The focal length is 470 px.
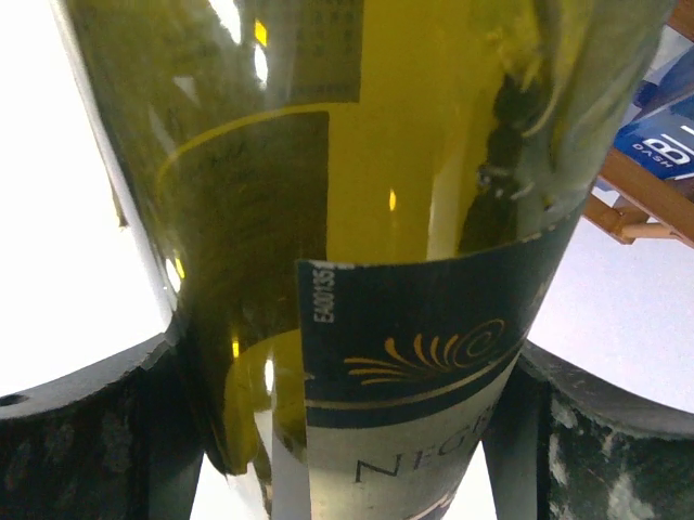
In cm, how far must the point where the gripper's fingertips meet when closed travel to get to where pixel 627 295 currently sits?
48.8

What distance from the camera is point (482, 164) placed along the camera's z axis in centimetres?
5.3

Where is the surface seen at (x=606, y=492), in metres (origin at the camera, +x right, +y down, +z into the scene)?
(0.037, 0.033, 0.064)

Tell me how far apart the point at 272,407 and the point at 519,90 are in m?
0.059

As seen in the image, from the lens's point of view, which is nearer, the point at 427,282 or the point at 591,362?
the point at 427,282

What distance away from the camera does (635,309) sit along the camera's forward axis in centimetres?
51.3

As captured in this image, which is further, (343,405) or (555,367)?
(555,367)

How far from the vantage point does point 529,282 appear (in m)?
0.068

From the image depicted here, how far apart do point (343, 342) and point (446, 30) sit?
4.0 cm

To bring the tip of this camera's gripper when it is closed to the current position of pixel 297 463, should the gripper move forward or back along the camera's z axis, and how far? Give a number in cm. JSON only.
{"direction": "back", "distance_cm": 6.7}

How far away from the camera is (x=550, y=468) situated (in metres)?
0.083

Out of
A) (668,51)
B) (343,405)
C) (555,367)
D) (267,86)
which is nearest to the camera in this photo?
(267,86)

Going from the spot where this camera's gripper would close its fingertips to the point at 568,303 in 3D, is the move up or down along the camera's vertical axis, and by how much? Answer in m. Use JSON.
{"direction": "down", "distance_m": 0.033}

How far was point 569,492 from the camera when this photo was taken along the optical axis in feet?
0.246

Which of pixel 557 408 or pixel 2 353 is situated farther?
pixel 2 353

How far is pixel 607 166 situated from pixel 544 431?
26.8 cm

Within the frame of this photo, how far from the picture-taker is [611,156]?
0.297 m

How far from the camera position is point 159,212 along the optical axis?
64mm

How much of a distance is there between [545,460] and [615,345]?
1.673 ft

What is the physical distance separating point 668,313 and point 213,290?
1.911 feet

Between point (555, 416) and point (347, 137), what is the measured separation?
0.206 feet

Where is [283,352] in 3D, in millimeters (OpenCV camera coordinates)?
(-9, 13, 68)

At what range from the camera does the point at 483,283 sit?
0.204 feet

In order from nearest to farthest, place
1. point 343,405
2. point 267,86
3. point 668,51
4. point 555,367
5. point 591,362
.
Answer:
1. point 267,86
2. point 343,405
3. point 555,367
4. point 668,51
5. point 591,362

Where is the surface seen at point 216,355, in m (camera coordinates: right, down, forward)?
(-0.021, 0.016, 0.077)

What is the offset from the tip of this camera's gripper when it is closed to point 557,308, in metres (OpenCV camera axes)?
(0.245, 0.038, 0.383)

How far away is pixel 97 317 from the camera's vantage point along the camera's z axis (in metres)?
0.556
